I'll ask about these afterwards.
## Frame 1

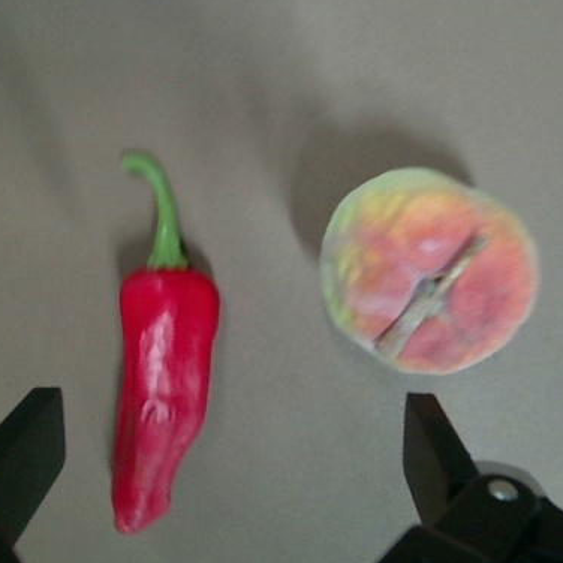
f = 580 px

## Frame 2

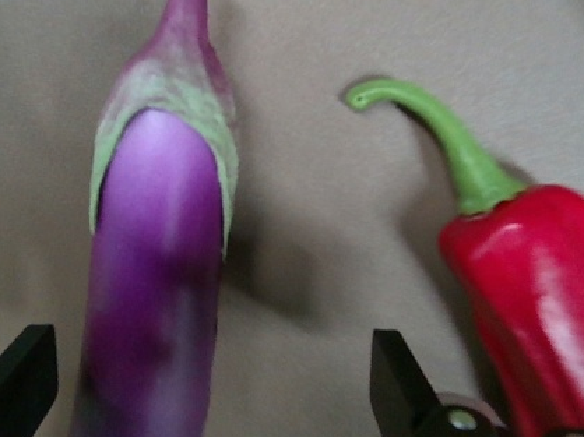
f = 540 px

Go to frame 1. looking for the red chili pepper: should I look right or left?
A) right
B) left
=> B
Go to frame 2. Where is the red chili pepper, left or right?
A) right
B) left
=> A
